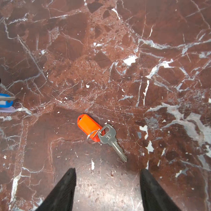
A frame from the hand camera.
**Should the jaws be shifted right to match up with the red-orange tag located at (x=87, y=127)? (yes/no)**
No.

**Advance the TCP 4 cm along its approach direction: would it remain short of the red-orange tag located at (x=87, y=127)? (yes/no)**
Yes.

